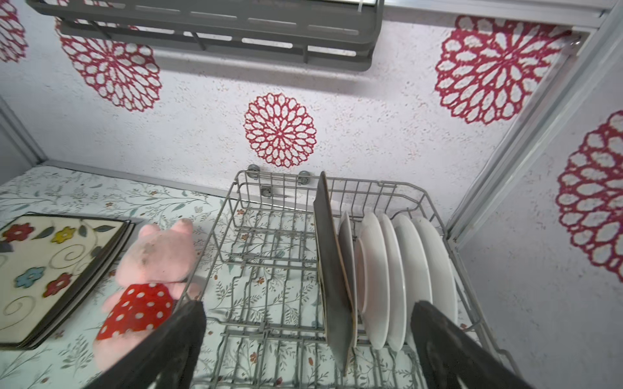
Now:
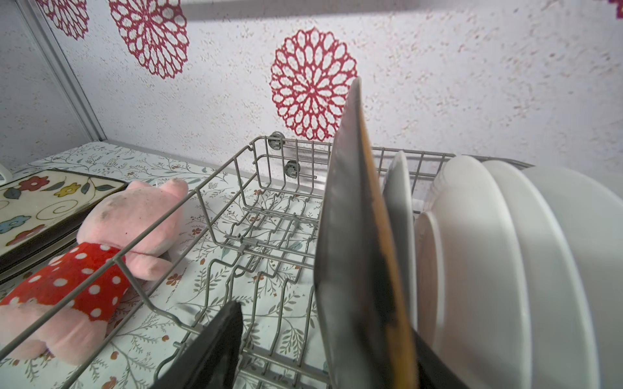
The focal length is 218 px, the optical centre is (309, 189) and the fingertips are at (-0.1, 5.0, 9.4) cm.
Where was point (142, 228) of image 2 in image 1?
[175, 265]
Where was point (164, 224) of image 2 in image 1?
[188, 258]
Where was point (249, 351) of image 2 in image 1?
[268, 327]
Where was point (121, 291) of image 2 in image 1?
[171, 311]
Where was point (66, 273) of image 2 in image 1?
[139, 309]
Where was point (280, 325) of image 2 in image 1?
[283, 308]
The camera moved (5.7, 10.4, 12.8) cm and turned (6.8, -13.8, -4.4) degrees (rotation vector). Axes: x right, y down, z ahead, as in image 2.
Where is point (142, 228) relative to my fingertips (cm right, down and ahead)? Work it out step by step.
Match in image 1: (175, 265)
Lens distortion: small
With the camera's turn undone = (175, 265) rotated by (-6.8, 13.8, 4.4) degrees = (229, 277)
Disparity in x = 229 - 142 = 87 px
Pixels from centre = 229 - 309 = -80 px
Depth = (focal length * move right - pixels from centre * move ahead) / disparity = (218 * 5.7 - (-80) * 12.8) / 87 = (1242.6 - (-1024)) / 87 = 2266.6 / 87 = 26.1 cm
Right of the camera: about -20.0 cm
Down from the camera: about 4.4 cm
From the fingertips = (right, down, depth) - fingertips = (-20.0, 4.4, 26.1) - (-0.1, 5.0, 9.4) = (-19.9, -0.6, 16.7) cm
Would the fingertips close on that exact spot? no
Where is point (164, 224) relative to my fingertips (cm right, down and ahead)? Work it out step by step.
Match in image 1: (188, 258)
Lens distortion: small
With the camera's turn undone = (188, 258) rotated by (-6.8, 13.8, 4.4) degrees = (241, 272)
Disparity in x = 241 - 164 = 77 px
Pixels from centre = 241 - 309 = -68 px
Depth = (focal length * move right - pixels from centre * move ahead) / disparity = (218 * 5.7 - (-68) * 12.8) / 77 = (1242.6 - (-870.4)) / 77 = 2113 / 77 = 27.4 cm
Right of the camera: about -18.3 cm
Down from the camera: about 4.1 cm
From the fingertips = (right, down, depth) - fingertips = (-18.3, 4.1, 27.4) - (-0.1, 5.0, 9.4) = (-18.2, -0.9, 18.0) cm
Would the fingertips close on that exact spot? no
